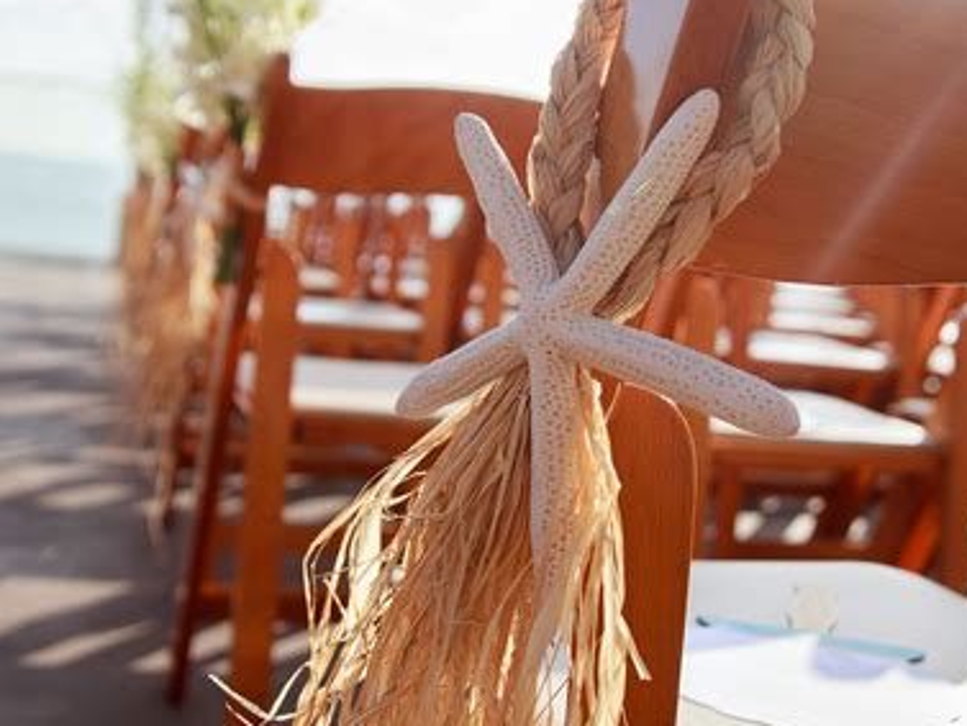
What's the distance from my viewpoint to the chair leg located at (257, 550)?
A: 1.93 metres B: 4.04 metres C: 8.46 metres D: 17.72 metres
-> A: 1.93 metres
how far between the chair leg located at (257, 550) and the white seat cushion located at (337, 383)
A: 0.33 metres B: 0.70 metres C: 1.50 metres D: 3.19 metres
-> A: 0.33 metres
